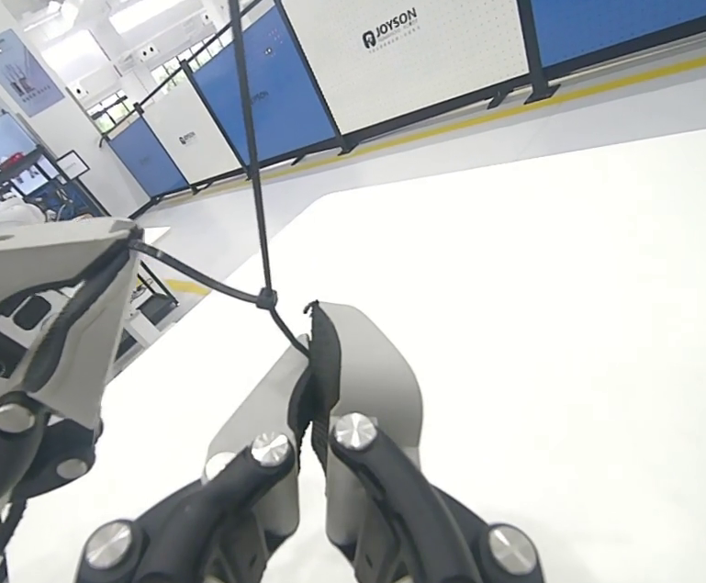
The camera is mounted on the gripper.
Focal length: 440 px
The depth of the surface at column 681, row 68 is 1.78 metres.
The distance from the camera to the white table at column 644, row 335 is 0.23 metres.
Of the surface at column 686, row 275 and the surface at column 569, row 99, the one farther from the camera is the surface at column 569, row 99.
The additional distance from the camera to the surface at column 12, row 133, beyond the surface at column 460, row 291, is 3.47 metres.
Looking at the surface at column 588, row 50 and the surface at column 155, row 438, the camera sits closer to the surface at column 155, row 438.
